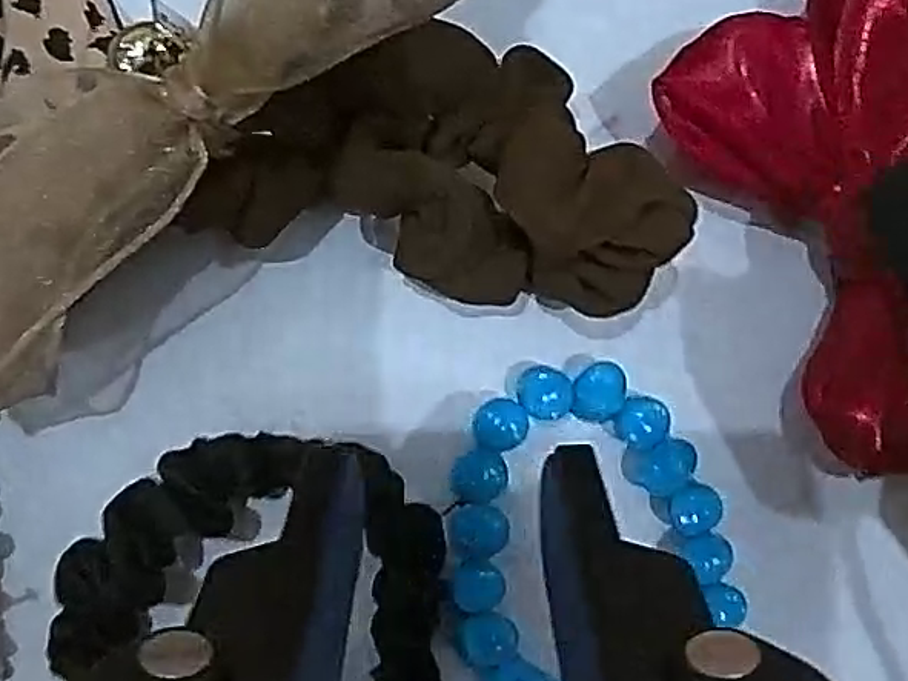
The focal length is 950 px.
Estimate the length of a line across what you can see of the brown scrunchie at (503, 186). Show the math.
Actual span ~ 4.1 cm
Opposite edges: (419, 289), (486, 43)
Span in pixels = sqrt((486 - 419)**2 + (289 - 43)**2) = 255 px
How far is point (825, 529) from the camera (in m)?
0.162
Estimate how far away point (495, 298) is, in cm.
15.8
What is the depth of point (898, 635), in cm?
15.8
